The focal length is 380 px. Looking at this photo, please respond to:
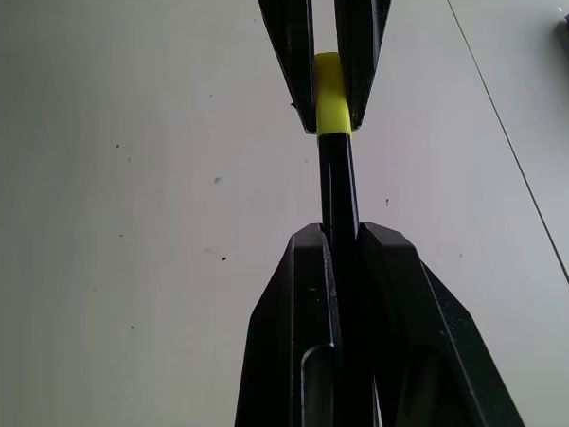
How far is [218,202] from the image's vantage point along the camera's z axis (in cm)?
19.2

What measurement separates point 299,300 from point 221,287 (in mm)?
118

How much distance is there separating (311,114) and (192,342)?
0.11m

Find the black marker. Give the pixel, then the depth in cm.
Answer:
(337, 193), 9.4 cm

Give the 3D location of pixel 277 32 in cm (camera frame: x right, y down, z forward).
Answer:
(-0.2, -5.2, 10.7)

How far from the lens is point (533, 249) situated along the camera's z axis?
0.22 metres

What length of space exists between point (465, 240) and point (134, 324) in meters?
0.18

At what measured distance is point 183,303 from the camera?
0.554 feet

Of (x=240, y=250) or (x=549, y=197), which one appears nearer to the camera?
(x=240, y=250)

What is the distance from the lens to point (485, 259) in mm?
210

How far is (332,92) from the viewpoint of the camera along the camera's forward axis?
10.4 cm

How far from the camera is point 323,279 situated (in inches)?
2.71

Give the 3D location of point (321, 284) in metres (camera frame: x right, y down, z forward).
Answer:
(0.007, 0.013, 0.068)

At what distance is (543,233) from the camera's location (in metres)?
0.23

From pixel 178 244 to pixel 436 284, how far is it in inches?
5.40

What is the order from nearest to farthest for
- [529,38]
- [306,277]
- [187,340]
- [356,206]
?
[306,277] → [356,206] → [187,340] → [529,38]

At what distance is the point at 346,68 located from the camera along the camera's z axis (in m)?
0.10

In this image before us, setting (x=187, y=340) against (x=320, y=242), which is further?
(x=187, y=340)
